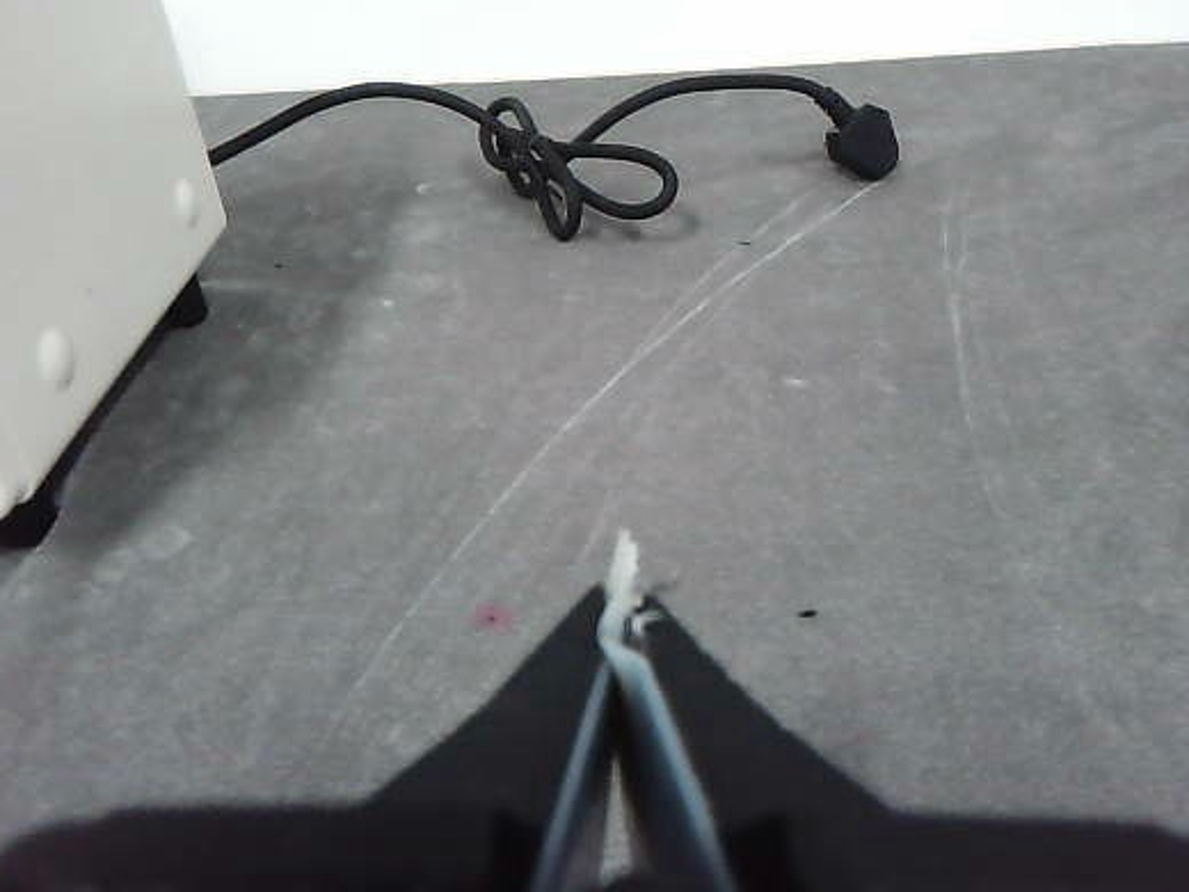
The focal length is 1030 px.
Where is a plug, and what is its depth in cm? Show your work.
Position in the image: (865, 145)
Edge pixels: (826, 142), (897, 142)
Span in the image = 897 - 826 = 71 px
Physical span ≈ 3.5 cm
Distance = focal length · physical span / span in the image = 1030 · 3.5 / 71 = 50.8 cm
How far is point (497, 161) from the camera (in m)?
0.543
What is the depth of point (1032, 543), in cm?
30.2
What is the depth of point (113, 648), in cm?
29.0
